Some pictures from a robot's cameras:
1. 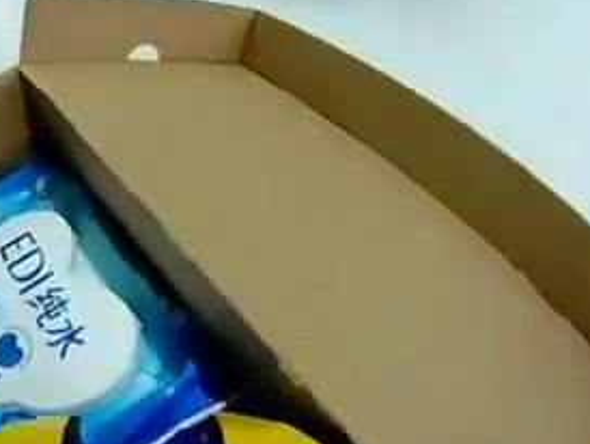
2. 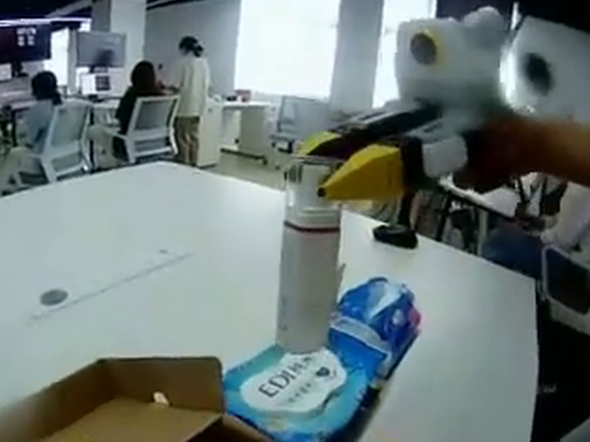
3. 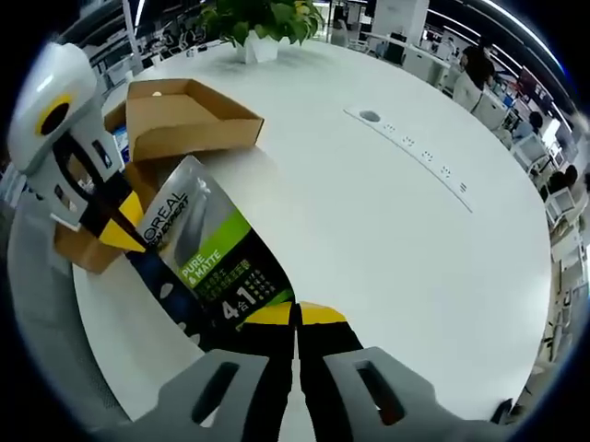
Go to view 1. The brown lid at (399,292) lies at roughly 14.2 cm from the camera.
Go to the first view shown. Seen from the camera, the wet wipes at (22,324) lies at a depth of 14.8 cm.
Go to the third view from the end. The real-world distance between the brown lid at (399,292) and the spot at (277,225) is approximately 4.5 cm.
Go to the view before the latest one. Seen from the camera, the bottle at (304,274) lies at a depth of 22.6 cm.
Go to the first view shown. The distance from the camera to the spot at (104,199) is 16.8 cm.
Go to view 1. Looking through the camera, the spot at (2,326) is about 14.7 cm away.
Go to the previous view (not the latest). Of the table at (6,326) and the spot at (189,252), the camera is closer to the table at (6,326).
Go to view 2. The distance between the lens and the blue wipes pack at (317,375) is 34.7 cm.
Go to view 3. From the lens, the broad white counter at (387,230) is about 19.7 cm away.
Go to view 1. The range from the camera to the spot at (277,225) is 14.3 cm.
